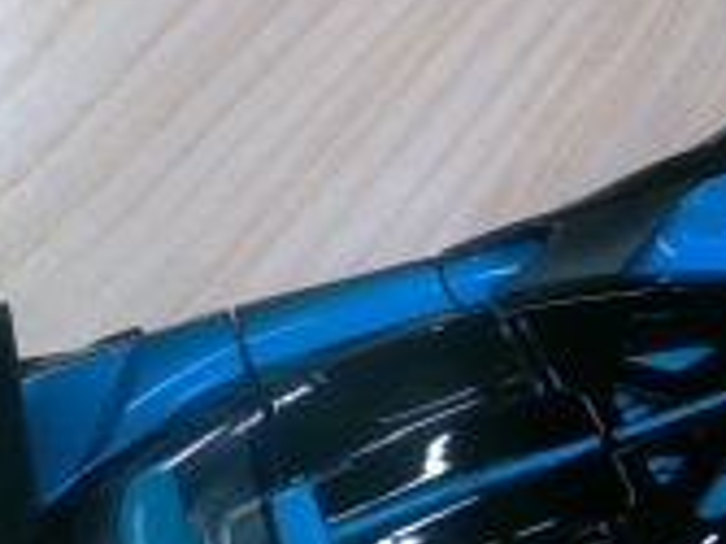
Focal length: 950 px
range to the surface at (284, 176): 146 mm
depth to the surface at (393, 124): 151 mm
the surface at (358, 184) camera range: 145 mm
